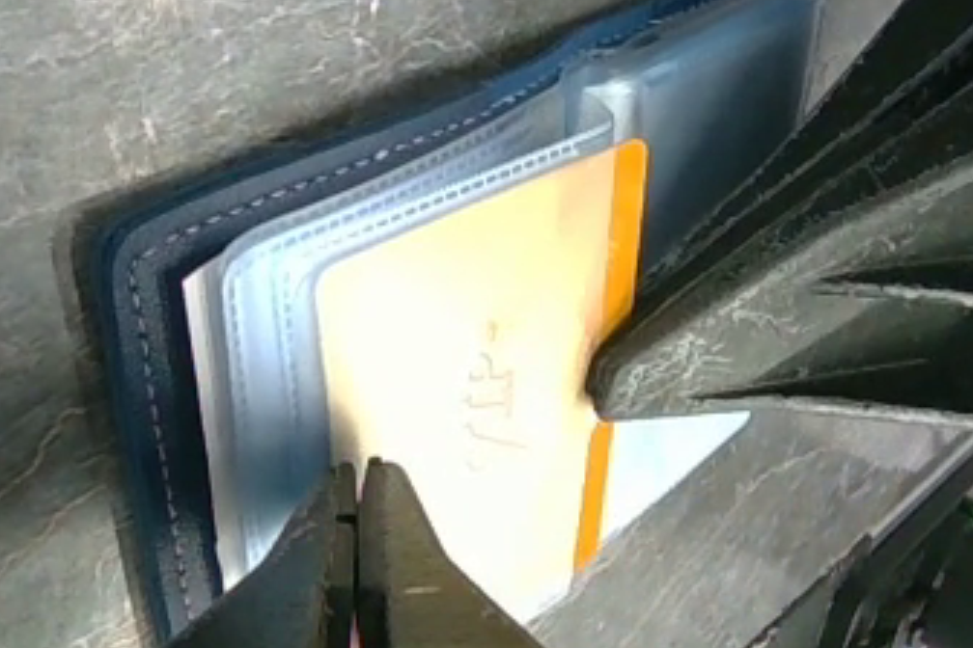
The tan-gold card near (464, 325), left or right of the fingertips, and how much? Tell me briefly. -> Looks like 15 millimetres right.
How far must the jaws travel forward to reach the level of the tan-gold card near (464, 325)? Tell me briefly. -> 22 millimetres from the fingertips.
